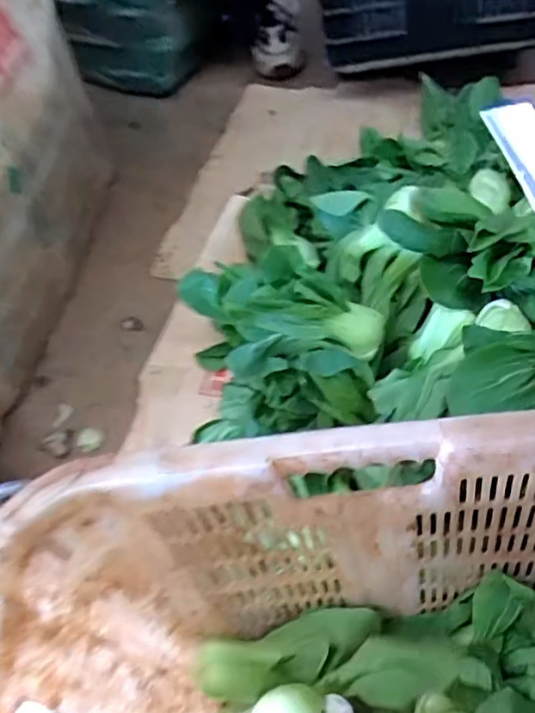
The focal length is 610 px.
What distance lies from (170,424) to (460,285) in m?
0.429

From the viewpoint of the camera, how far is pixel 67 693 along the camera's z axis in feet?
1.333

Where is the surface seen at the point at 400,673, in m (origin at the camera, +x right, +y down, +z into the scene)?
(0.094, 0.226, 0.388)

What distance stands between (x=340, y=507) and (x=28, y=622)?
0.681ft

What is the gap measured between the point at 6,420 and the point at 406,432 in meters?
0.672

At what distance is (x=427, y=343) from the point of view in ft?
1.847

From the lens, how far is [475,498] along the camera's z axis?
41.2cm

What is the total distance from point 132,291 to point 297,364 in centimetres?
46.6

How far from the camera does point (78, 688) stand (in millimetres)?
413

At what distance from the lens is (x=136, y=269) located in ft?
3.433

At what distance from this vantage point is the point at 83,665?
0.417 m

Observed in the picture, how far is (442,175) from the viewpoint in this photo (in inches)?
31.23

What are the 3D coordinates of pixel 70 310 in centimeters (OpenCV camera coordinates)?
(-26.3, -4.2, 100.0)

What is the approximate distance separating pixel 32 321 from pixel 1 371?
0.092 m

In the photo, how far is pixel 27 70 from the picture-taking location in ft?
3.088

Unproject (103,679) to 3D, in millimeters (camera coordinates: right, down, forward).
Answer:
(-117, 241, 440)

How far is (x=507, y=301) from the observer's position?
0.513 meters

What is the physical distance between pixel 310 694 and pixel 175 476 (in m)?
0.158
